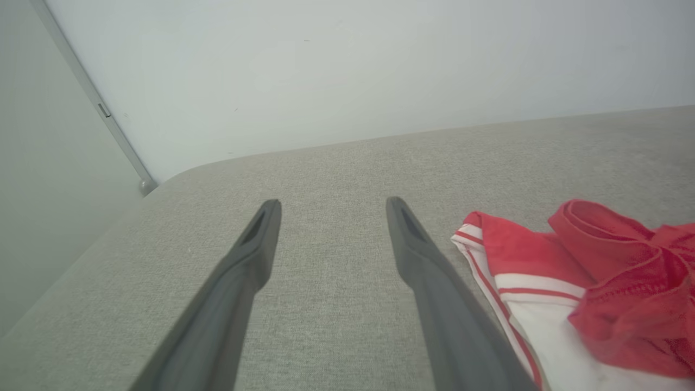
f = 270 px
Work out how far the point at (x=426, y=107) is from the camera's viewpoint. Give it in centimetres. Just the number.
61.6
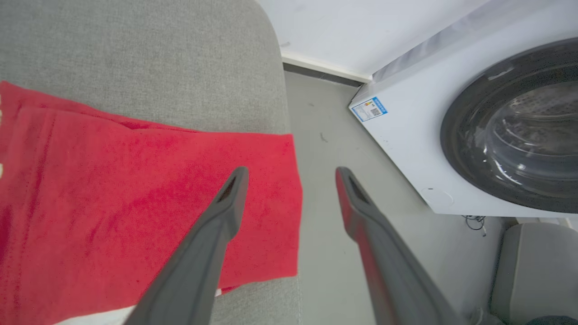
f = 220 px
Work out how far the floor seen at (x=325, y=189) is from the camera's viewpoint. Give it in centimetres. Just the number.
66.9
